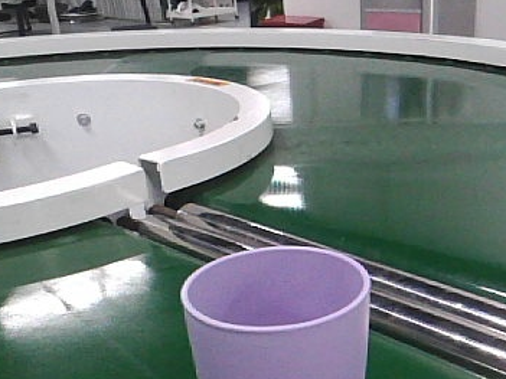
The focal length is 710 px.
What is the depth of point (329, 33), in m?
1.474
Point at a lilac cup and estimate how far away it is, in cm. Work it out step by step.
Pixel: (274, 350)
Endpoints: (196, 375), (367, 336)
Size in pixels = √((367 - 196)² + (375 - 336)²) = 175 px
Actual size ≈ 7.0 cm
Distance from the camera = focal length × actual size / size in pixels = 710 × 7.0 / 175 = 28.4 cm
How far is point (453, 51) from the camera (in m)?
1.307
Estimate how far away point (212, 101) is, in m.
0.982
